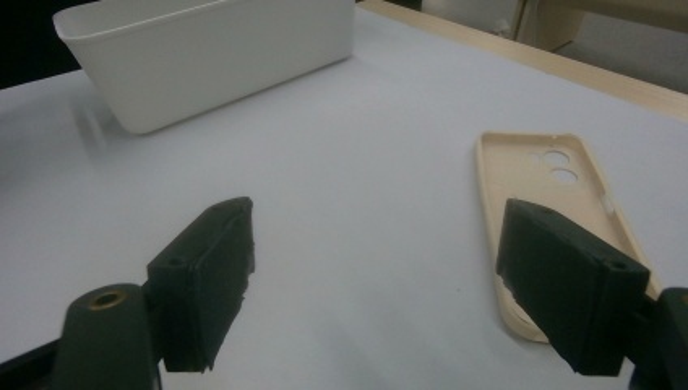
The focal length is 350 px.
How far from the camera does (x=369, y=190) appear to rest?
25.9cm

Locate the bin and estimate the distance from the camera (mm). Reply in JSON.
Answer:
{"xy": [211, 56], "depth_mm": 320}

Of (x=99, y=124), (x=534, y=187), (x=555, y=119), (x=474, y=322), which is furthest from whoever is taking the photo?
(x=99, y=124)

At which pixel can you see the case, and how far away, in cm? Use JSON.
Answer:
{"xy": [542, 181], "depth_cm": 25.1}

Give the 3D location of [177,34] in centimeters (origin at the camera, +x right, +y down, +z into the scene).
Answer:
(-13.9, -13.4, 29.4)

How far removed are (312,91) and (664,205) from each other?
30.1cm

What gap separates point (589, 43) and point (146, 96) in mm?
2365

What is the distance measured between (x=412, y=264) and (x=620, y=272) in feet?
0.498

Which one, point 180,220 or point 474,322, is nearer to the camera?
point 474,322

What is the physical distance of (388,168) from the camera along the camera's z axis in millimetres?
275

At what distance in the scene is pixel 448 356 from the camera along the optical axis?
6.84 inches

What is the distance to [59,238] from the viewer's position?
0.807 feet

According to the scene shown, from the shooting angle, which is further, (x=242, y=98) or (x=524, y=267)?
(x=242, y=98)

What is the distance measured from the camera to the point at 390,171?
0.272m

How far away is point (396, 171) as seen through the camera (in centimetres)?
27.1

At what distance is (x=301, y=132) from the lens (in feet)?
1.041

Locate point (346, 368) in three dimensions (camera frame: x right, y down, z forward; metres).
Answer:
(0.001, 0.086, 0.174)

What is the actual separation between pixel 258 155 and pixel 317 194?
0.235ft

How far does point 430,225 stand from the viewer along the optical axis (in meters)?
0.233
